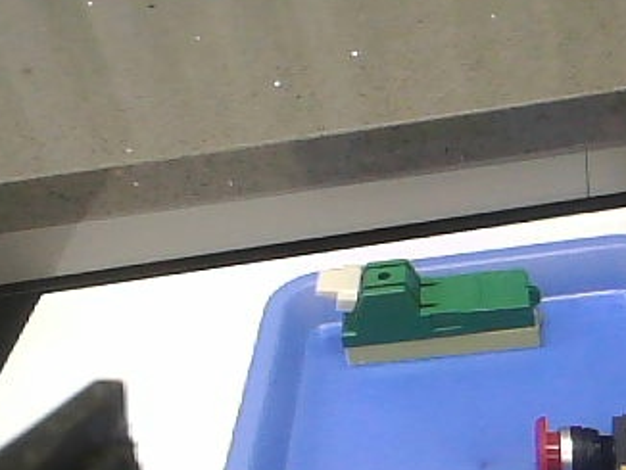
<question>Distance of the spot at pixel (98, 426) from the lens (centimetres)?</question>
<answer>9.7 centimetres</answer>
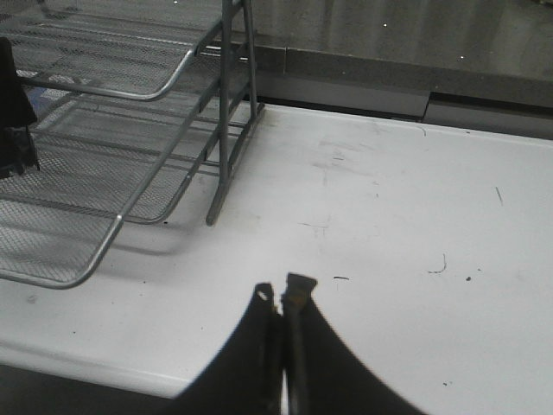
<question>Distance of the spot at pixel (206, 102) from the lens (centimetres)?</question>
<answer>42.1 centimetres</answer>
